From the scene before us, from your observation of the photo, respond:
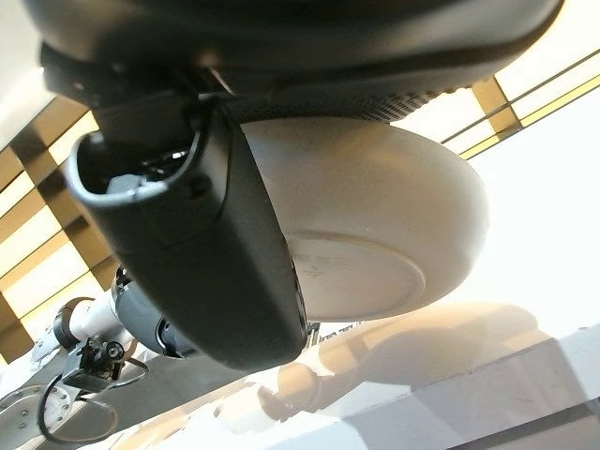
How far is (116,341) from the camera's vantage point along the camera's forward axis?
9.64 inches

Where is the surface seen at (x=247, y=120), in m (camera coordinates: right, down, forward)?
(-0.016, -0.034, 0.085)

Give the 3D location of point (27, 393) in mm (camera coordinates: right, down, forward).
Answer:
(-265, 155, 270)

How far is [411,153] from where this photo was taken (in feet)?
0.324

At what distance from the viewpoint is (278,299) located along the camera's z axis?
0.218 feet

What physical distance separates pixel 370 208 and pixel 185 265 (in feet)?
0.229

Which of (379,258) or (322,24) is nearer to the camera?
(322,24)

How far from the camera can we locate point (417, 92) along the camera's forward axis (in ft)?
0.199

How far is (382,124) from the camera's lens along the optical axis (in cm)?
9.2

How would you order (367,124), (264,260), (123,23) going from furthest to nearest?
(367,124)
(264,260)
(123,23)

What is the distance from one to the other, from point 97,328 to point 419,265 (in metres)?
0.258

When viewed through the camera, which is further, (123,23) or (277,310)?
(277,310)

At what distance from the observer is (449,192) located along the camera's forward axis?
11.0 cm

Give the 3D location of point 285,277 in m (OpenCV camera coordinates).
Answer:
(-0.004, 0.011, 0.071)

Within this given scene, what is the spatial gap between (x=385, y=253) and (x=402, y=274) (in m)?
0.023

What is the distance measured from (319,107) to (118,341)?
0.269 m

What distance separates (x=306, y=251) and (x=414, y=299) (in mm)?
71

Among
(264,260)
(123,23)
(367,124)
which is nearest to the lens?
(123,23)

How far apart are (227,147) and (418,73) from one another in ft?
0.122

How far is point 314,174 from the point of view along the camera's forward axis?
0.312 ft

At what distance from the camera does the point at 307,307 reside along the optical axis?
0.159m

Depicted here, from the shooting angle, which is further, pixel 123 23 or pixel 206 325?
pixel 206 325

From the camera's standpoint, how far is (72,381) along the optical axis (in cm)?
23.2
